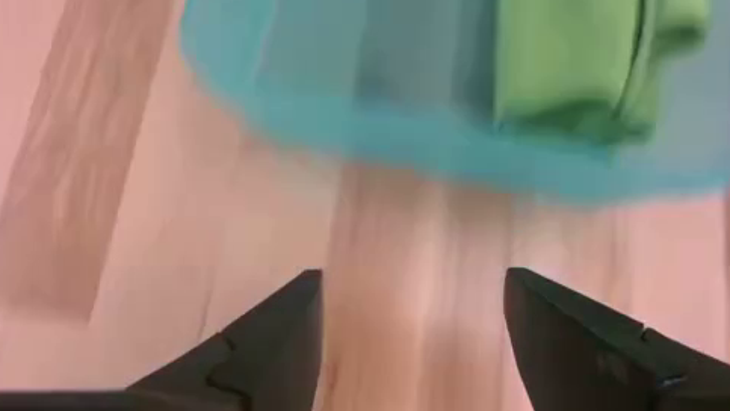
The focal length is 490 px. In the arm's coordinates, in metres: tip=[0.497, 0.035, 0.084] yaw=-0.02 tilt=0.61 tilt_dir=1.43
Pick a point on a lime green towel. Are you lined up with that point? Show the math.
Lime green towel: at (605, 9)
Where the gripper would land if it went straight down: (372, 302)
Offset right in the image ≈ 0.090 m
Offset up in the image ≈ 0.115 m
Image right, in the arm's axes = (cos(yaw), sin(yaw)) = (cos(-0.02), sin(-0.02)) = (1.000, -0.020)
Image up, in the arm's axes = (-sin(yaw), cos(yaw)) = (0.020, 1.000)
Move = offset right × image right + offset up × image up = 0.090 × (1.000, -0.020) + 0.115 × (0.020, 1.000) = (0.092, 0.113) m
Target = tip + move = (0.497, 0.035) + (0.092, 0.113) = (0.589, 0.148) m
Length of the move = √(0.092² + 0.113²) = 0.146 m
Lined up (within 0.02 m)? 0.146 ≥ 0.02, so no
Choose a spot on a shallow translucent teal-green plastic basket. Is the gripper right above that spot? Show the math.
Shallow translucent teal-green plastic basket: at (337, 23)
Where the gripper would land if it went straight down: (372, 302)
Offset right in the image ≈ -0.018 m
Offset up in the image ≈ 0.130 m
Image right, in the arm's axes = (cos(yaw), sin(yaw)) = (cos(-0.02), sin(-0.02)) = (1.000, -0.020)
Image up, in the arm's axes = (-sin(yaw), cos(yaw)) = (0.020, 1.000)
Move = offset right × image right + offset up × image up = -0.018 × (1.000, -0.020) + 0.130 × (0.020, 1.000) = (-0.015, 0.130) m
Target = tip + move = (0.497, 0.035) + (-0.015, 0.130) = (0.482, 0.165) m
Length of the move = √((-0.015)² + 0.130²) = 0.131 m
Lined up (within 0.02 m)? 0.131 ≥ 0.02, so no
